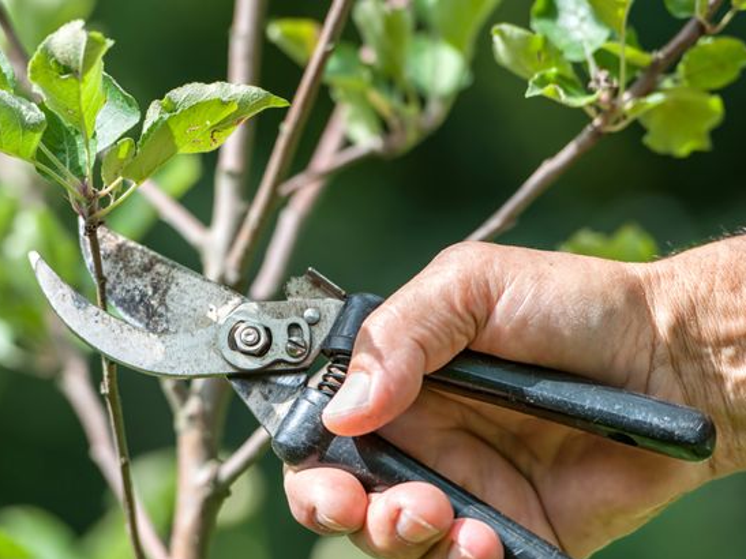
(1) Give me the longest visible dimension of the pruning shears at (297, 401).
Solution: approx. 21 cm
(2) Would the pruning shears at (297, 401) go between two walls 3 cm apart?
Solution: no
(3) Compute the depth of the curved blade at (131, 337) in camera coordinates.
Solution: approx. 58 cm
